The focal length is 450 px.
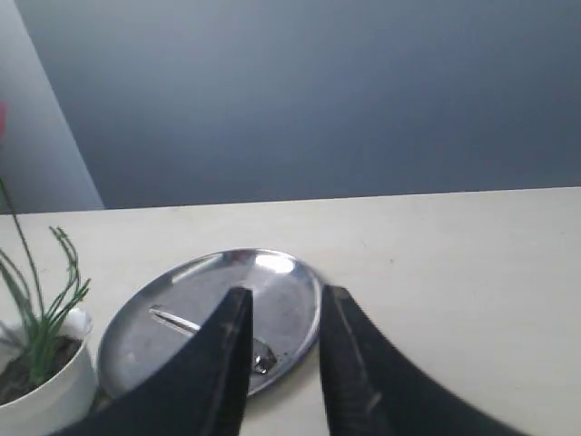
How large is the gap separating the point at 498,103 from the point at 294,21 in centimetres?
41.3

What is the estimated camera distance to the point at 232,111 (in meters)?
0.998

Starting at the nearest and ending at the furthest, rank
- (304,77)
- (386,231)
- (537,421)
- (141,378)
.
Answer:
(537,421) → (141,378) → (386,231) → (304,77)

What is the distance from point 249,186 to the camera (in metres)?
1.084

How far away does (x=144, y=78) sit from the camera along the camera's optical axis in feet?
3.362

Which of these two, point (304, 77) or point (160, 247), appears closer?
point (160, 247)

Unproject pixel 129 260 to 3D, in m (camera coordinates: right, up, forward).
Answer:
(-0.247, -0.094, 0.694)

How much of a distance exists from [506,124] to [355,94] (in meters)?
0.287

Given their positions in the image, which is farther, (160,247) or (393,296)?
(160,247)

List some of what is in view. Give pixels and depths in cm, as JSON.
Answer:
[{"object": "plate", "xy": [195, 291], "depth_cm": 58.7}]

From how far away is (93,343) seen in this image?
1.764 feet

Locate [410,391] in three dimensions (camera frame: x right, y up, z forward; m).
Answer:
(0.019, -0.030, 0.071)

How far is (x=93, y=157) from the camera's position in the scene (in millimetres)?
1197

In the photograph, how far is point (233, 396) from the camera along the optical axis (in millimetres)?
86

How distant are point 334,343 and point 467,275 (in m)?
0.469

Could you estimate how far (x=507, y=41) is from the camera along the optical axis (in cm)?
78.5

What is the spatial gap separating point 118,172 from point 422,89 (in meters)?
0.798

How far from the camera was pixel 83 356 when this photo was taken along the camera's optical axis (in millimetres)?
414
